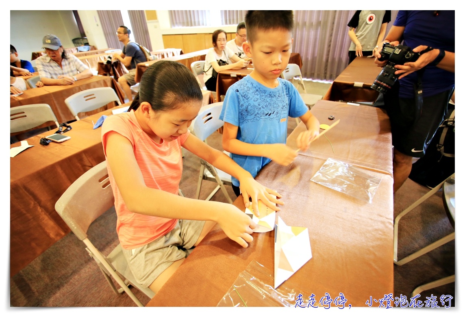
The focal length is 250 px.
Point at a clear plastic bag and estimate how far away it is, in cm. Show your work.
Location: (258, 290)
Edges: (228, 289), (295, 290)
Size in the image = sqrt((295 - 228)^2 + (290 - 289)^2) = 67 px
True size: about 17.3 cm
Depth = focal length * true size / size in the image = 250 * 17.3 / 67 = 64.6 cm
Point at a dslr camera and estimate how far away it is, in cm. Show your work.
Location: (392, 61)
Edges: (376, 90), (404, 46)
Size in the image = sqrt((404 - 376)^2 + (90 - 46)^2) = 52 px
True size: about 25.8 cm
Depth = focal length * true size / size in the image = 250 * 25.8 / 52 = 124.0 cm
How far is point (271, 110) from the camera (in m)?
1.054
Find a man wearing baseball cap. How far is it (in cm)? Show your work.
Location: (59, 64)
Edges: (42, 46), (78, 80)
Size in the image = sqrt((78 - 42)^2 + (80 - 46)^2) = 50 px
True size: about 55.2 cm
Depth = focal length * true size / size in the image = 250 * 55.2 / 50 = 276.0 cm
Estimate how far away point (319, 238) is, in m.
0.731
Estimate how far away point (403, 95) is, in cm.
128.7
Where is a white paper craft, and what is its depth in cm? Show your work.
Location: (289, 250)
Edges: (275, 288), (294, 226)
Size in the image = sqrt((294 - 275)^2 + (288 - 226)^2) = 65 px
True size: about 18.3 cm
Depth = focal length * true size / size in the image = 250 * 18.3 / 65 = 70.4 cm
